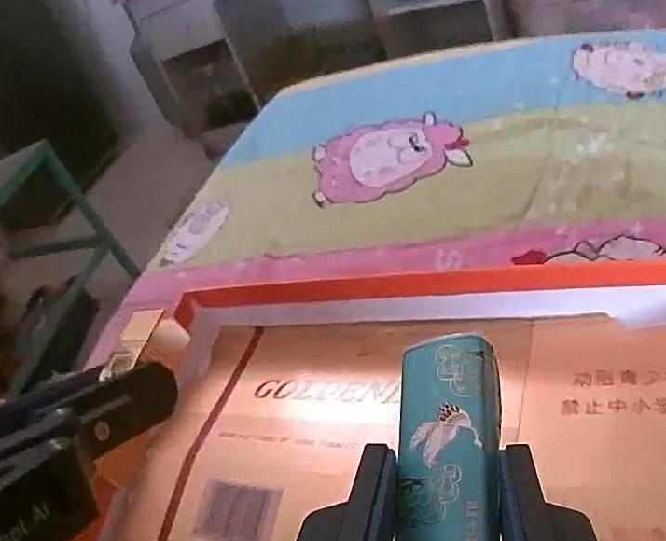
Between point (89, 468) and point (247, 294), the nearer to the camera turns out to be point (89, 468).
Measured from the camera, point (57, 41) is 243.1 cm away.
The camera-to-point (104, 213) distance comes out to 227.7 cm.
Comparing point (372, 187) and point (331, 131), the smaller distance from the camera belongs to point (372, 187).
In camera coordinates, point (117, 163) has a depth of 264.4 cm.
